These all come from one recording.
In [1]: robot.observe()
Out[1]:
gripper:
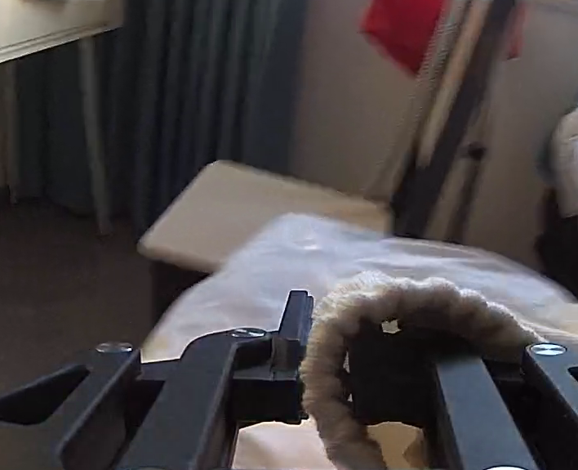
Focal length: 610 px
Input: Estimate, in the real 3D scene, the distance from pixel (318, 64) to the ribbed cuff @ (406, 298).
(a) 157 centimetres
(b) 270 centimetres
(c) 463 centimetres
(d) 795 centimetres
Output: a
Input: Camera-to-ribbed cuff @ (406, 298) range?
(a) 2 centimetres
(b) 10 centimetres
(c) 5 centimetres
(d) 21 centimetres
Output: b
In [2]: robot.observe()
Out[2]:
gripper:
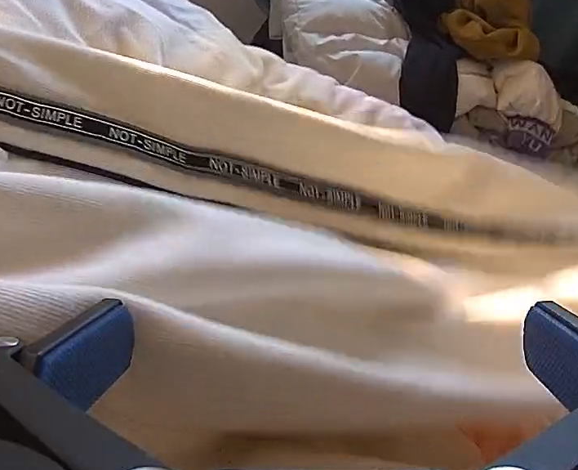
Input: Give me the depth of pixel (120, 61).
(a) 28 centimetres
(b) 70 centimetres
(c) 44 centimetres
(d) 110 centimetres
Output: a
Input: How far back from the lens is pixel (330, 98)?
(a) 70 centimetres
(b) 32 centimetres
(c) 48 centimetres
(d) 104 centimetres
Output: c
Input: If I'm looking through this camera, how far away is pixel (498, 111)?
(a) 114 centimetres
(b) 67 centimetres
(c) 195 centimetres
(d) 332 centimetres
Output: a
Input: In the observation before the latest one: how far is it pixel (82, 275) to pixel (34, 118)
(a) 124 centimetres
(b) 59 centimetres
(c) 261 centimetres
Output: b
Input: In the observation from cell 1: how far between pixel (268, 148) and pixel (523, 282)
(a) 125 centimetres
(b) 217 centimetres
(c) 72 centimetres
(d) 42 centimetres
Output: a
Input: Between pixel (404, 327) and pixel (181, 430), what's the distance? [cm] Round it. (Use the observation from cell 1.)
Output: 4 centimetres
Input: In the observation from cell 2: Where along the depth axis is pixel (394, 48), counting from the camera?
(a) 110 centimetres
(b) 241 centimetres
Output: a
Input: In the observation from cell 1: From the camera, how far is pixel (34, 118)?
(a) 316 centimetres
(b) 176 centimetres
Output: b
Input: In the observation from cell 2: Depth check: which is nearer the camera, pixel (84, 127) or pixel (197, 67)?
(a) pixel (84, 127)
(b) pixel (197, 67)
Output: a
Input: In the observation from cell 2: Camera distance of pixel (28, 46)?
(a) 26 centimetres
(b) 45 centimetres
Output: a
